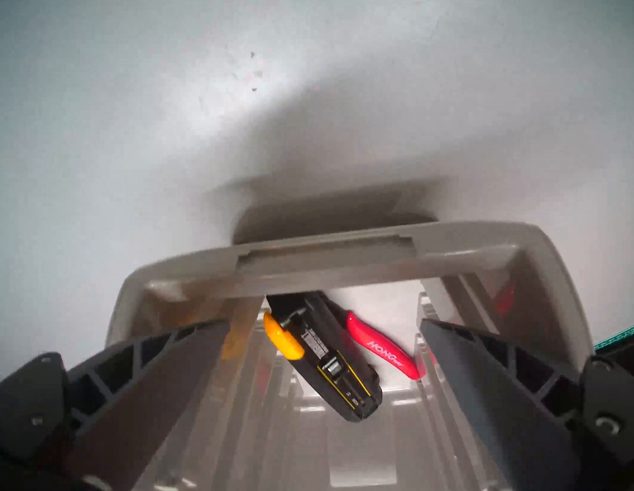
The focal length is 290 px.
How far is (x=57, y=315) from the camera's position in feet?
0.722

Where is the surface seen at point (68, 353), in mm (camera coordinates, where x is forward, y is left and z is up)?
(257, 255, -110)

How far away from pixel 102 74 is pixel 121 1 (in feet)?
0.112

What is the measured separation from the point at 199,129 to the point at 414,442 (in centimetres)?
26.9

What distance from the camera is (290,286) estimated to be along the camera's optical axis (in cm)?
9.8

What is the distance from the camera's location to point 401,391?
0.257 meters

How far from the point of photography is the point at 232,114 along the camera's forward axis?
0.126 m

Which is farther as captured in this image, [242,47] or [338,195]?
[338,195]

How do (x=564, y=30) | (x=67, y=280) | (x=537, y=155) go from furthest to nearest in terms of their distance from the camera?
(x=67, y=280) → (x=537, y=155) → (x=564, y=30)

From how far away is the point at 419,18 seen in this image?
0.101 metres

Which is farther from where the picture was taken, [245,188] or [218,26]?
[245,188]

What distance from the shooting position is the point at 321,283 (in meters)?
0.096

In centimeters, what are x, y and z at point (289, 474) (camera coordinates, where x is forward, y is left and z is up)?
(21.7, 2.3, -18.8)

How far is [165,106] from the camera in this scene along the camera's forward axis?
124 millimetres

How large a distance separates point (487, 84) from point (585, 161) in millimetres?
75

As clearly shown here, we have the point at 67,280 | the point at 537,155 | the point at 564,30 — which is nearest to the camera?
the point at 564,30

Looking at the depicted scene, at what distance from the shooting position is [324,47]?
110 millimetres

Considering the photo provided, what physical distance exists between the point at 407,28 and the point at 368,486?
0.949ft

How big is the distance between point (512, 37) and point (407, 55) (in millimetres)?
47

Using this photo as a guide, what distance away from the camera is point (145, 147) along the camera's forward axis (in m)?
0.136

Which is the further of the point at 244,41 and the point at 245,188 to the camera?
the point at 245,188

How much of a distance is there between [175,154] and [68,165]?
6.8 cm

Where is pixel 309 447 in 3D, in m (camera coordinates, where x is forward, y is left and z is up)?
(0.235, 0.007, -0.174)
